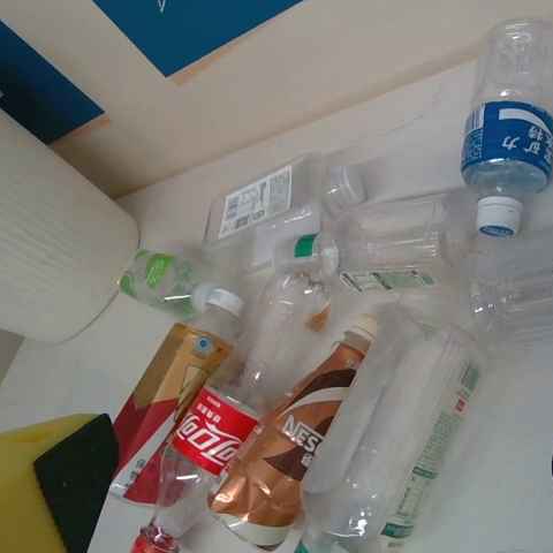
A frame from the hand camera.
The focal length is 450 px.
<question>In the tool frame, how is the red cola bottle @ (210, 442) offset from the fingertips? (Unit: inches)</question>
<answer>The TCP reaches the red cola bottle @ (210, 442) after a tool-frame translation of 3.3 in left, 6.8 in down and 6.2 in forward.</answer>
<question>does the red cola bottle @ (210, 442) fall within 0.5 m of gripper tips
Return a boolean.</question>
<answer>true</answer>
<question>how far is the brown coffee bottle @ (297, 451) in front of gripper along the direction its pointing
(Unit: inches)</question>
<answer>Along the gripper's pointing direction, the brown coffee bottle @ (297, 451) lies ahead of the fingertips by 5.2 in.</answer>
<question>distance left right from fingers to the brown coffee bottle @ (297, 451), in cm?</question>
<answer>The arm's lateral step to align the jaws with the brown coffee bottle @ (297, 451) is 2.2 cm left.</answer>
